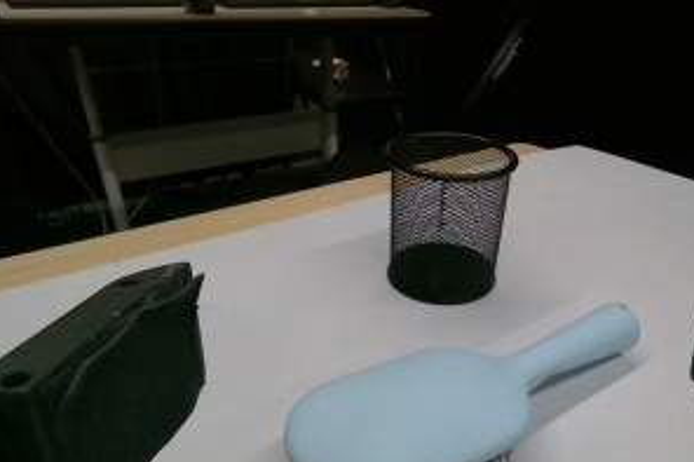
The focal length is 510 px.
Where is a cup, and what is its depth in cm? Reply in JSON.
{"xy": [427, 261], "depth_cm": 34.9}
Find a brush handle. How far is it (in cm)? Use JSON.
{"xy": [599, 334], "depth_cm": 29.9}
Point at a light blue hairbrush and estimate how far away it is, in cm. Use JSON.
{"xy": [413, 425], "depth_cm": 22.0}
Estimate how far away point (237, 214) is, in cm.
52.5
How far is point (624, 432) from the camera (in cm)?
26.9
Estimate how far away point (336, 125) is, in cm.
202.4
